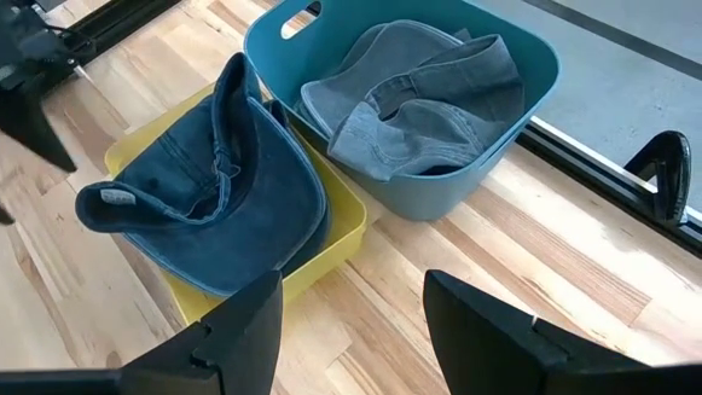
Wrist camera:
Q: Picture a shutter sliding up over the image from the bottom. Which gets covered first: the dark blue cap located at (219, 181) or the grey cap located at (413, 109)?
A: The dark blue cap.
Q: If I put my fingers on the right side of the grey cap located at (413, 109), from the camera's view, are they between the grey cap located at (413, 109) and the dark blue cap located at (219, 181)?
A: No.
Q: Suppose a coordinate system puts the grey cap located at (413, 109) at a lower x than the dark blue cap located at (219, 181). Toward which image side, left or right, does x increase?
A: Left.
